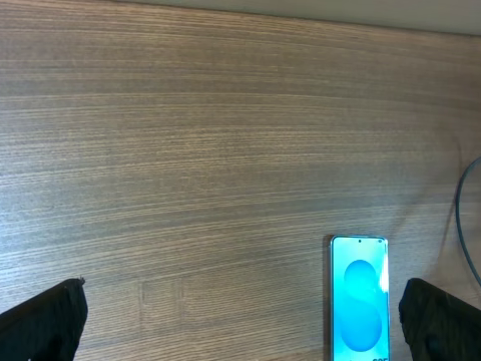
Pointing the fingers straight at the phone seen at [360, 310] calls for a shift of 4.9 in right and 8.1 in down.
